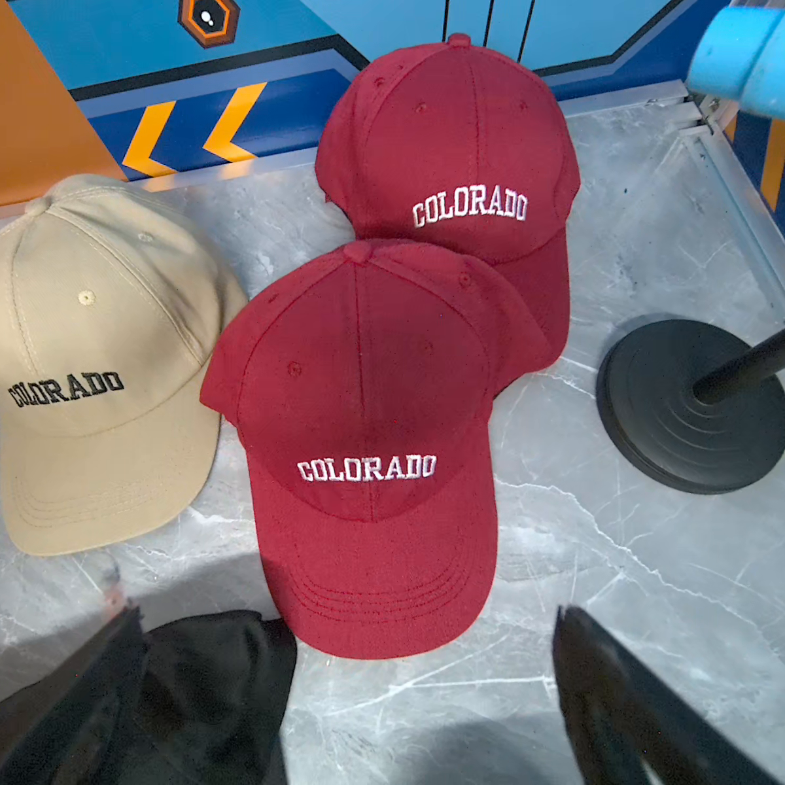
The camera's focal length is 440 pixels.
If you push the beige cap at (x=98, y=298) sideways from its left side, as seen from the camera, does it move away from the gripper or toward the gripper?

toward the gripper

In the camera image, which side of the beige cap at (x=98, y=298), left or right, is the one farther from the gripper?

left

